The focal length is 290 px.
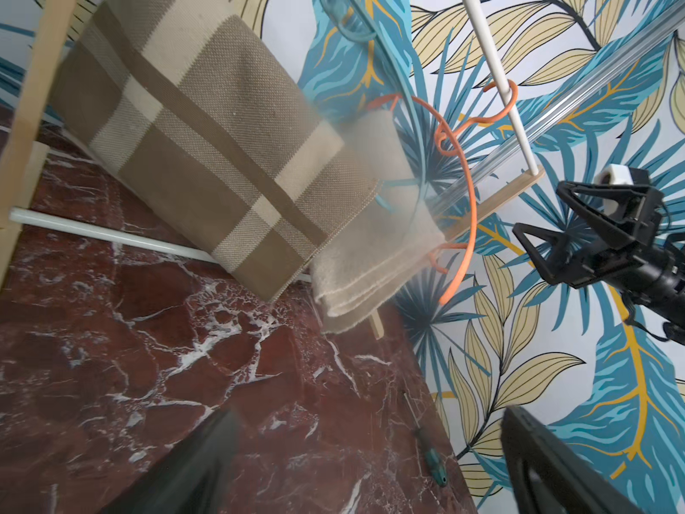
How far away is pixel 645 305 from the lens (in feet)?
0.952

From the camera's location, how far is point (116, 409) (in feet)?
0.990

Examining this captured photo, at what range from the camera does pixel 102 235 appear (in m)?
0.360

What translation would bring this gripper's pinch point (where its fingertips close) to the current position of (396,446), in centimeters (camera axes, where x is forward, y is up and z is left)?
(44.4, -28.6, -9.5)

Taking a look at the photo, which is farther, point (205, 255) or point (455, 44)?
point (455, 44)

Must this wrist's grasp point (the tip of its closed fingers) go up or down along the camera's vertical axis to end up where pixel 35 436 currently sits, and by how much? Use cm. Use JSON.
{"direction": "down", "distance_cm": 8.9}

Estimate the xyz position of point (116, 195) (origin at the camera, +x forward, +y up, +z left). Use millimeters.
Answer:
(421, 79, 306)

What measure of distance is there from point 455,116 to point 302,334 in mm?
551

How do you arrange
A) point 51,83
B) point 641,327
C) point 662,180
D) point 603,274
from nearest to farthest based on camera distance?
point 51,83 → point 603,274 → point 641,327 → point 662,180

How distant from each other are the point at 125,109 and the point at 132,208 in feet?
0.582

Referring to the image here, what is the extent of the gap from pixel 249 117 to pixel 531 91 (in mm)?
682

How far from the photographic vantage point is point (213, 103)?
0.275 metres

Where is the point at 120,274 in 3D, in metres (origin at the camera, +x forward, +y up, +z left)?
(0.370, -0.020, 0.265)

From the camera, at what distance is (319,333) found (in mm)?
555

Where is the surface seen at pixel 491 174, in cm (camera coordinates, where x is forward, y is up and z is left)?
(78.0, 21.9, -42.3)

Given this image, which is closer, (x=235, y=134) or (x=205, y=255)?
(x=235, y=134)

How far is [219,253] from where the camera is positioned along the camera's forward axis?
0.352 metres

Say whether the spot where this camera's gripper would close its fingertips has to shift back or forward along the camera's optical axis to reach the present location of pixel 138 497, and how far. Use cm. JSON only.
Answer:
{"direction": "back", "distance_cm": 3.0}

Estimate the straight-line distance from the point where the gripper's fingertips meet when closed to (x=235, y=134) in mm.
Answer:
274

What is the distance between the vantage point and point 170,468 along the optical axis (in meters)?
0.073

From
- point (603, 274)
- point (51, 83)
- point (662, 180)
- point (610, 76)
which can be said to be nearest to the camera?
point (51, 83)

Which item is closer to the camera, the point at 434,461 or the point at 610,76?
the point at 434,461

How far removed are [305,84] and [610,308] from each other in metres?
0.726

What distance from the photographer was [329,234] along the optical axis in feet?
1.040

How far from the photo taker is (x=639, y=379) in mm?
509

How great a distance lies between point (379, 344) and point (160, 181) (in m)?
0.528

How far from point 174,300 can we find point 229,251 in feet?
0.387
